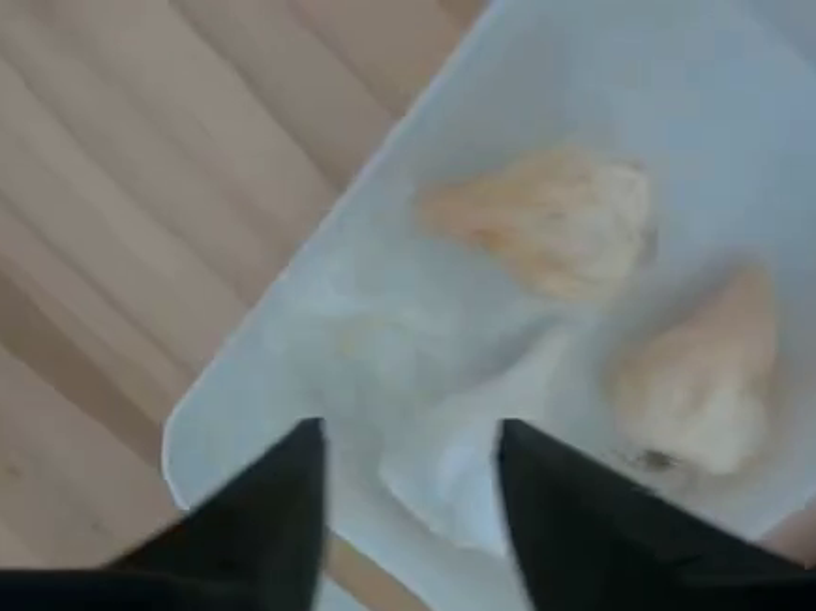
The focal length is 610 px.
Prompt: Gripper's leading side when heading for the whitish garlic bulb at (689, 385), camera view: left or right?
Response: right

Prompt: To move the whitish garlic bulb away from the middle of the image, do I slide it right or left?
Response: right

